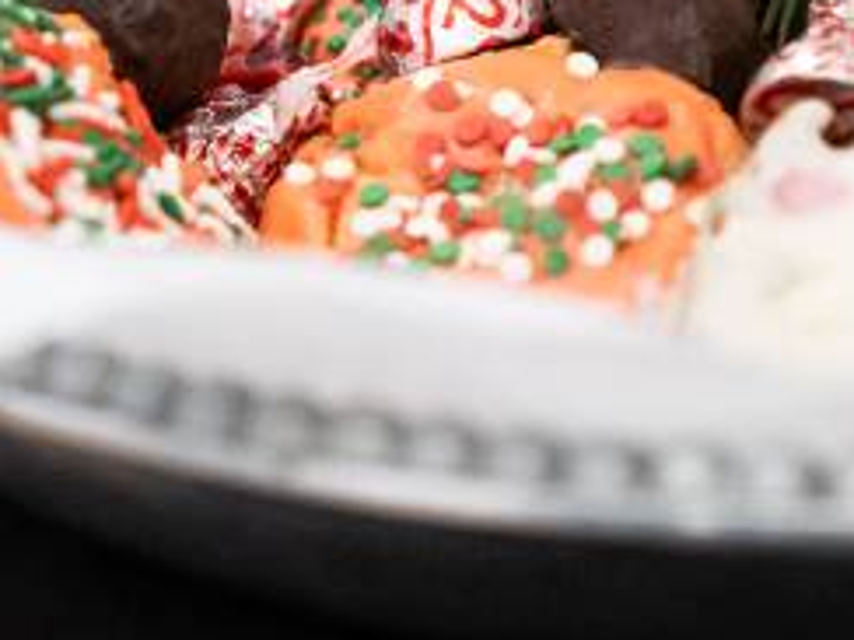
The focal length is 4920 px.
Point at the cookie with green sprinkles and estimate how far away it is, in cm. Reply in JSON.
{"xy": [512, 173], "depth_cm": 60.5}
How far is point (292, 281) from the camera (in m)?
0.547
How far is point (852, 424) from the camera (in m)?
0.538
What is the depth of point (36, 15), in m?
0.617
